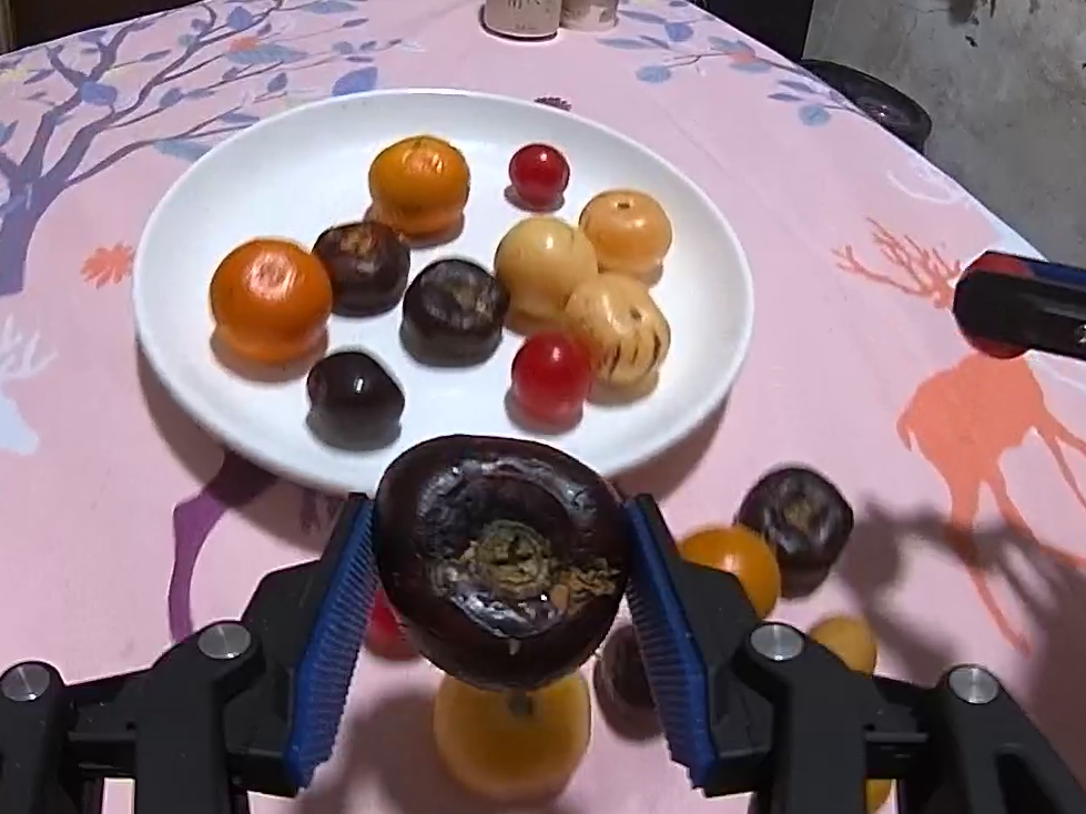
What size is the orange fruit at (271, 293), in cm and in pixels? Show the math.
Real size ≈ 4.5 cm
Edge pixels: (251, 359), (288, 241)
Size in the image = √((288 - 251)² + (359 - 241)²) = 124 px
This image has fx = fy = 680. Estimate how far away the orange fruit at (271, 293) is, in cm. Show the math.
Distance = focal length · real size / size in the image = 680 · 4.5 / 124 = 24.7 cm
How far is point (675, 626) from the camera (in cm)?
8.4
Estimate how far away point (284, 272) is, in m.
0.23
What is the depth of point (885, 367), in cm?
29.2
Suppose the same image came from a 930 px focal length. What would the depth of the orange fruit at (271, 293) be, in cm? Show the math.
Distance = focal length · real size / size in the image = 930 · 4.5 / 124 = 33.8 cm
